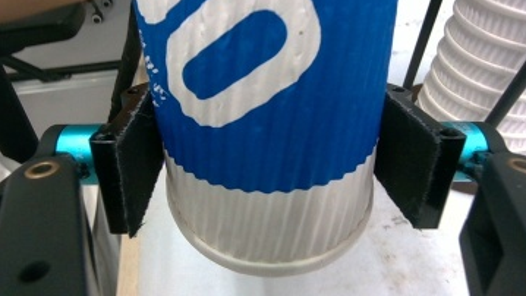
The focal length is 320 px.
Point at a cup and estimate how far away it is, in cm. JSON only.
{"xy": [257, 91], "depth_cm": 6.6}
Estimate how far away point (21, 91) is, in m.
1.378
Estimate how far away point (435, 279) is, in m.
0.172
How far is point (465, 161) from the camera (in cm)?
7.3
